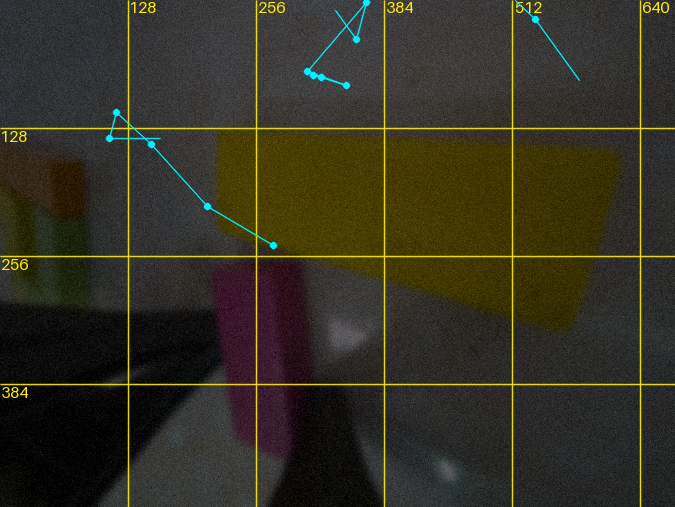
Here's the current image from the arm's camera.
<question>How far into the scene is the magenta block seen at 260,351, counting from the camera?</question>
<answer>3.5 inches</answer>
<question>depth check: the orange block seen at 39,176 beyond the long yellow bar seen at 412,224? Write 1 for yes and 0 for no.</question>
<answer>1</answer>
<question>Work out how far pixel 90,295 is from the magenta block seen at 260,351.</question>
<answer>6.5 inches</answer>
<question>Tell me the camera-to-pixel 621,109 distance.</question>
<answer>2.2 inches</answer>
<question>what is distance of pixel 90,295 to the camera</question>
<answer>7.1 inches</answer>
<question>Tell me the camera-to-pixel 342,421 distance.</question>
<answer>3.0 inches</answer>
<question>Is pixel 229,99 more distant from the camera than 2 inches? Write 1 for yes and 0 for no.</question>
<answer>1</answer>
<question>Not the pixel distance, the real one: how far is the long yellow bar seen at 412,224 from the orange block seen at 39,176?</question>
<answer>8.2 inches</answer>
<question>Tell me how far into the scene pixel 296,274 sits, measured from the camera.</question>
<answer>3.6 inches</answer>
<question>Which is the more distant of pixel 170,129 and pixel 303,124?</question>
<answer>pixel 170,129</answer>
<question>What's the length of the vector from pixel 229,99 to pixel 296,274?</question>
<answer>2.5 inches</answer>
